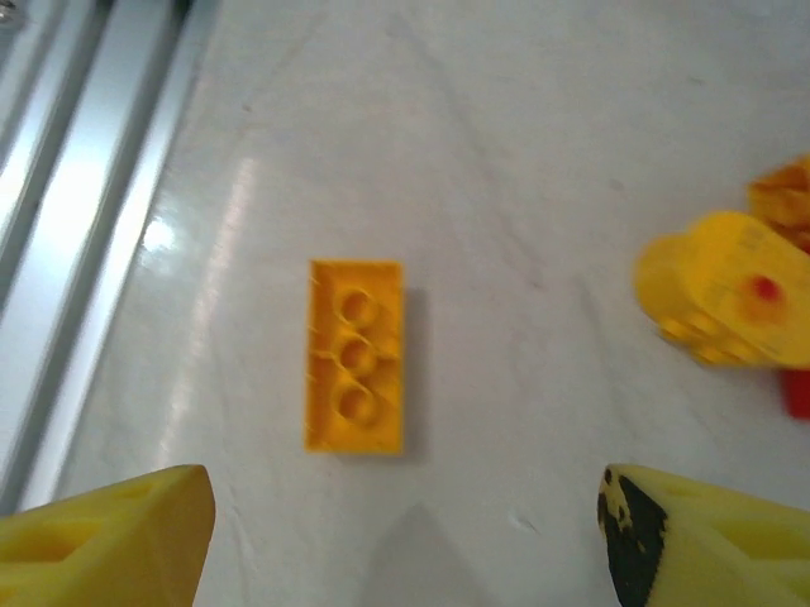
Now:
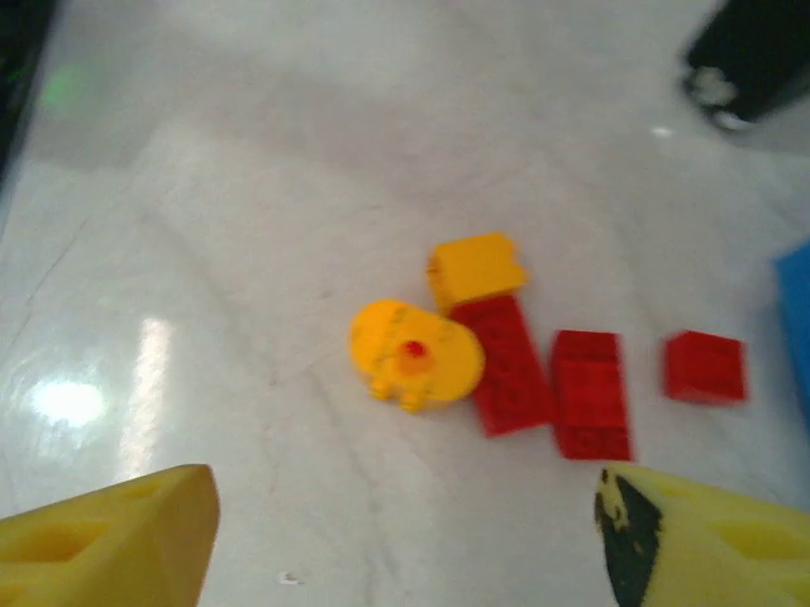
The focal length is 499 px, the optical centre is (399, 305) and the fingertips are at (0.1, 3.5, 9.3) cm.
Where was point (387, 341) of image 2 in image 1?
[729, 268]
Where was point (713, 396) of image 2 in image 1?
out of view
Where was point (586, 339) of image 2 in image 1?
out of view
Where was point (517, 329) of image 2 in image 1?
out of view
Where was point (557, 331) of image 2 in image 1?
out of view
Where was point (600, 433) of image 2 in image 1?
out of view
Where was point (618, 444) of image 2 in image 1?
out of view
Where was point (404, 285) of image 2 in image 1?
[716, 197]
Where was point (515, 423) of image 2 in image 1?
out of view
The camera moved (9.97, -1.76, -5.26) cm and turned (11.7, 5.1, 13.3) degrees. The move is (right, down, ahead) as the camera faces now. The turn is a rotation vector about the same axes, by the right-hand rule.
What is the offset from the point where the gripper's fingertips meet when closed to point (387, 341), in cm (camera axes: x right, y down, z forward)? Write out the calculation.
Match in image 1: (729, 268)
Lens distortion: small
With the camera's turn undone = (729, 268) rotated by (-11.7, -5.1, -13.3) degrees = (662, 303)
Disparity in x = 662 − 387 = 275 px
Pixels from centre = 662 − 399 = 263 px
Depth = (focal length × move right − pixels from centre × move ahead) ÷ disparity = (499 × 9.97 − 263 × (-5.26)) ÷ 275 = (4975.03 − (-1383.38)) ÷ 275 = 6358.41 ÷ 275 = 23.1 cm
Right of the camera = (x − centre x) × depth ÷ focal length = (387 − 399) × 23.1 ÷ 499 = -0.6 cm
Down from the camera = (y − centre y) × depth ÷ focal length = (341 − 305) × 23.1 ÷ 499 = 1.7 cm
From the fingertips = (right, down, depth) − fingertips = (-0.6, 1.7, 23.1) − (0.1, 3.5, 9.3) = (-0.7, -1.8, 13.8) cm
Between the fingers? no
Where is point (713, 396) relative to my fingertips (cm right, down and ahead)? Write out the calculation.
Match in image 1: out of view, so can't triangulate
Depth by eye ≈ 24.3 cm
Right of the camera ≈ 15.5 cm
Down from the camera ≈ 4.5 cm
From the fingertips = (right, down, depth) − fingertips = (15.5, 4.5, 24.3) − (0.1, 3.5, 9.3) = (15.4, 1.0, 15.0) cm
Between the fingers? no
